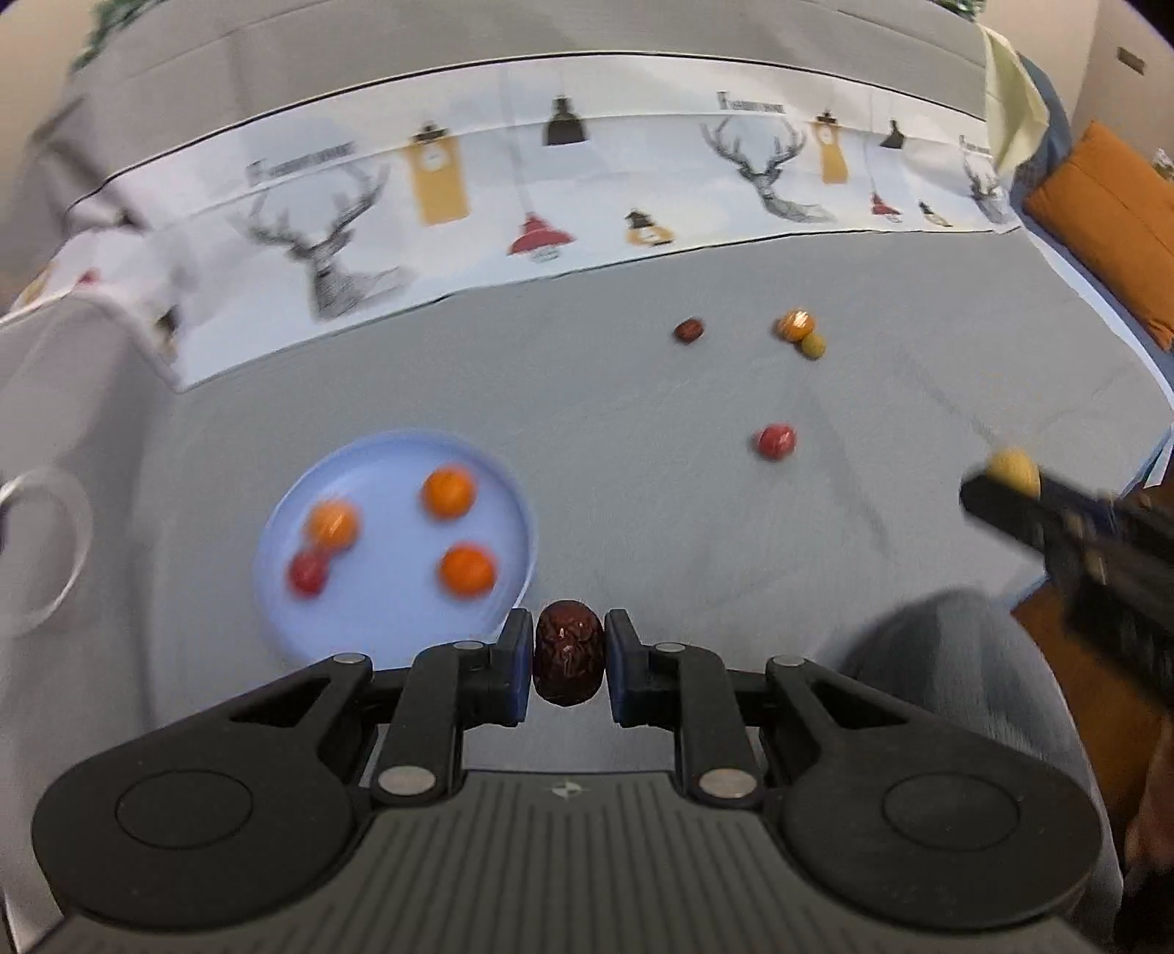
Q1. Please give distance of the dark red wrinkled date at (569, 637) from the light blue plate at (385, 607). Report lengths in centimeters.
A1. Close to 26.1 centimeters.

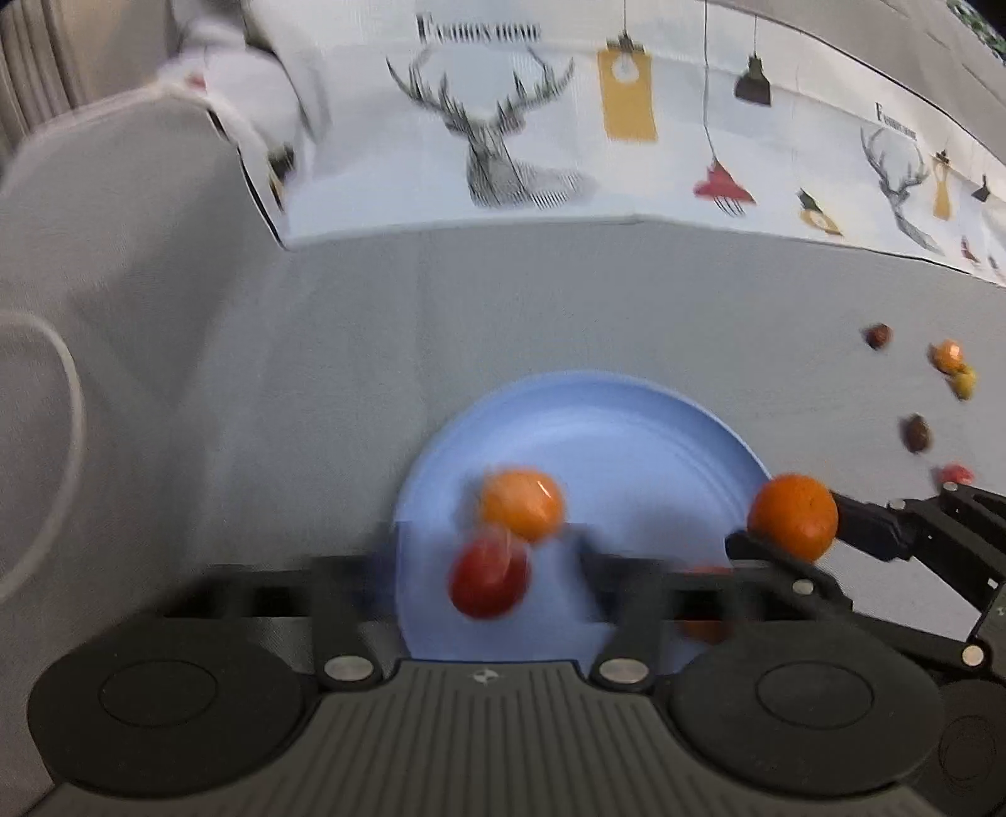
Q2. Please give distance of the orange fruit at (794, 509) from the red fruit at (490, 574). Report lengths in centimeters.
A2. Close to 12.2 centimeters.

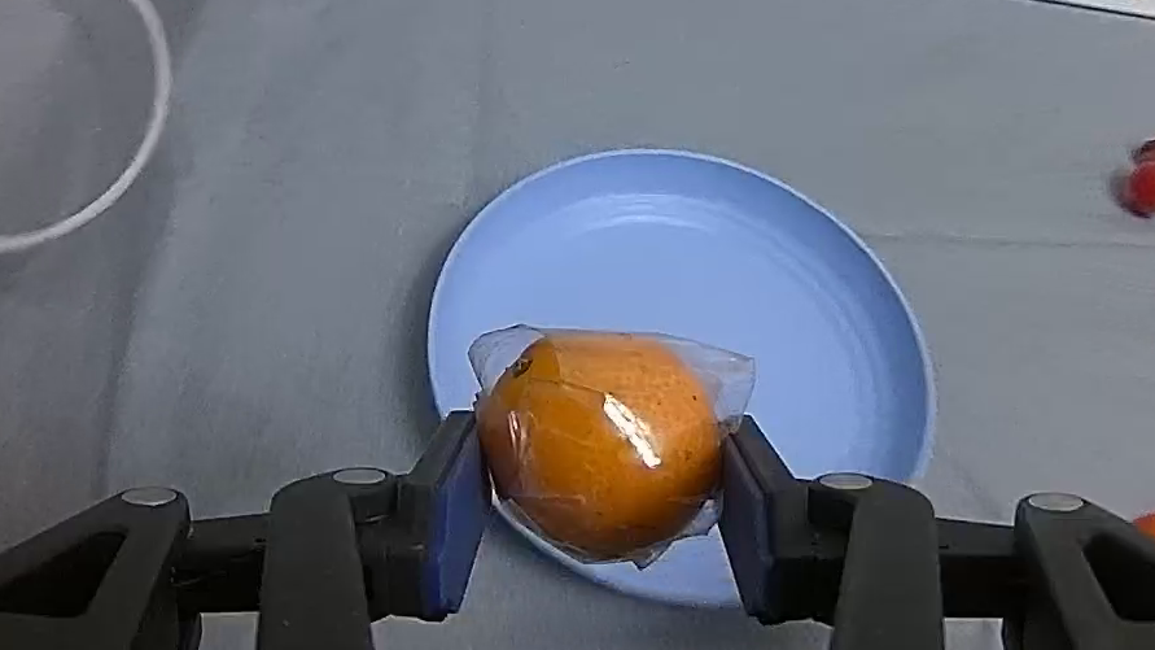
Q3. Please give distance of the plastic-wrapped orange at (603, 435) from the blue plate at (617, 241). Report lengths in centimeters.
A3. Close to 29.1 centimeters.

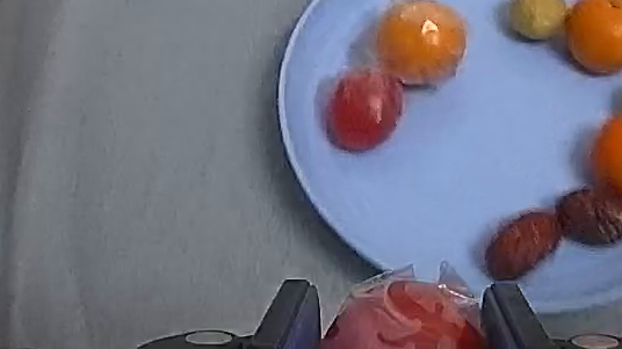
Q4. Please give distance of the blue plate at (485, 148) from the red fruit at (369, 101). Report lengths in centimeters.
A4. Close to 5.6 centimeters.

